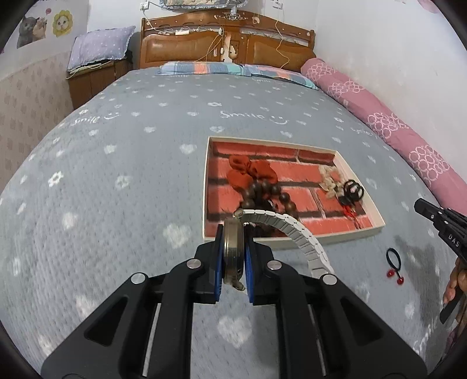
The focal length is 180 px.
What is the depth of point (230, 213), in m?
0.276
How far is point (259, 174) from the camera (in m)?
0.296
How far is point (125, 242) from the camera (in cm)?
21.3
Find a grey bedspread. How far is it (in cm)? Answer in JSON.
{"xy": [104, 203], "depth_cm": 25.1}
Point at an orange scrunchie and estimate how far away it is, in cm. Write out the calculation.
Location: (245, 170)
Endpoints: (226, 175), (269, 165)
Apparent size = √((269 - 226)² + (175 - 165)²) = 44 px
Actual size ≈ 7.5 cm
Depth = focal length × actual size / apparent size = 180 × 7.5 / 44 = 30.7 cm
